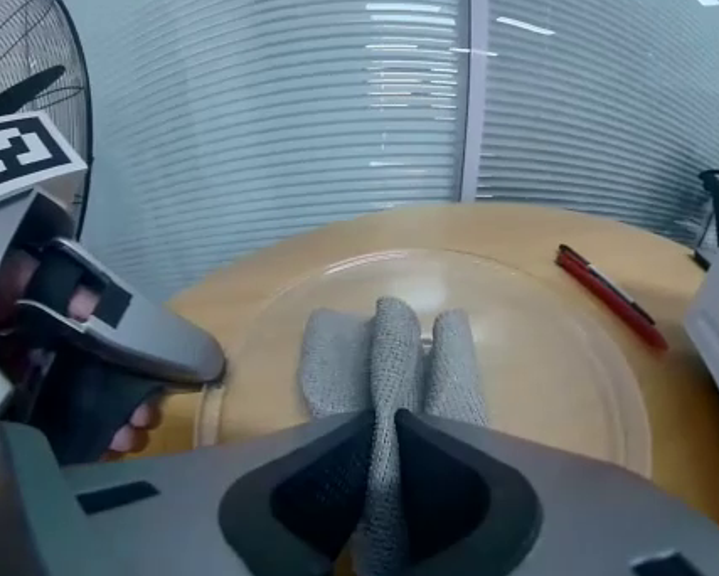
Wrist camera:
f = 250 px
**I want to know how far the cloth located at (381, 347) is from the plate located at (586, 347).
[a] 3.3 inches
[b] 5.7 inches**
b

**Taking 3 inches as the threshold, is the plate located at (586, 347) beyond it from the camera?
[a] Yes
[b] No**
a

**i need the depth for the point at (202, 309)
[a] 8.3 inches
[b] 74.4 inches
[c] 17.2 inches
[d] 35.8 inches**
a

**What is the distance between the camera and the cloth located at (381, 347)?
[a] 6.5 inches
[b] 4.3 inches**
b

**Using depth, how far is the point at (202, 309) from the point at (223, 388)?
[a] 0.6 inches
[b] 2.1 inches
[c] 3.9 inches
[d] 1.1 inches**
c

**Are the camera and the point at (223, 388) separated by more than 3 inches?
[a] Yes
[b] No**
a

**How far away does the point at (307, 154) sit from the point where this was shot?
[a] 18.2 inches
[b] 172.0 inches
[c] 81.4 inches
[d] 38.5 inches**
a

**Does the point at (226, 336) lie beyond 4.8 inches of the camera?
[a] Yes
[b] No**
a

